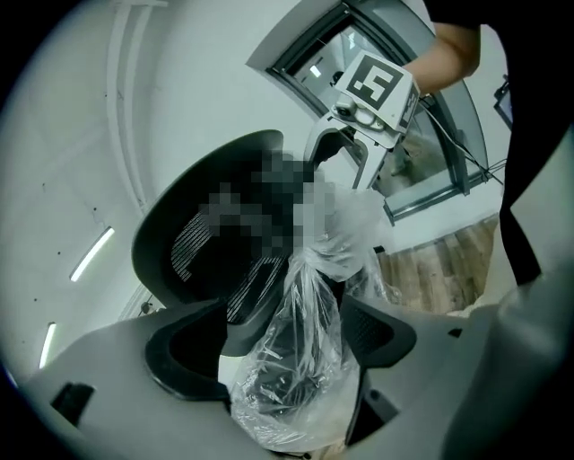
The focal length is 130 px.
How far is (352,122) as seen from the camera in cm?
15.2

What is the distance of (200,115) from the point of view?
2.661 ft

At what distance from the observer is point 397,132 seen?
12.2 cm

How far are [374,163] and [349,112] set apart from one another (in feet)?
0.266

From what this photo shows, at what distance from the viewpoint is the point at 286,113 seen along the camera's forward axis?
692 millimetres

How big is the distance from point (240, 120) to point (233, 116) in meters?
0.072

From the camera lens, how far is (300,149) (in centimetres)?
82.1

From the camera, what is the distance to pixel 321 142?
0.196 m

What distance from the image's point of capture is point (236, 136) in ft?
2.830

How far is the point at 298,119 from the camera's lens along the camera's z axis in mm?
705

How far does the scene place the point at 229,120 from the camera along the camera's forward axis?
80.4 cm

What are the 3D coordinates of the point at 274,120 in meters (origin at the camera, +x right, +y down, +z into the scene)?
(-0.078, -0.715, 0.740)

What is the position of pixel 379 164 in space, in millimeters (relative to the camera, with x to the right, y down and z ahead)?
(124, -88, 150)

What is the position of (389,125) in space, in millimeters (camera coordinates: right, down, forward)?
(130, -133, 121)
